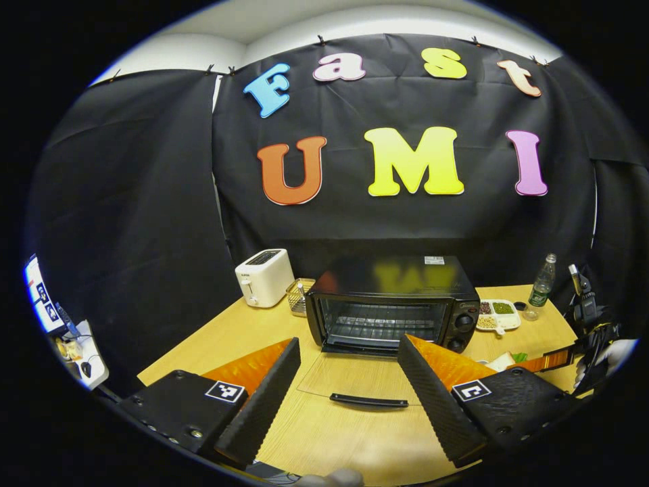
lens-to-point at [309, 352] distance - 44.1 centimetres
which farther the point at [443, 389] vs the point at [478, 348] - the point at [478, 348]
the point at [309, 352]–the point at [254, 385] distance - 41.6 centimetres
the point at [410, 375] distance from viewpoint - 10.3 centimetres
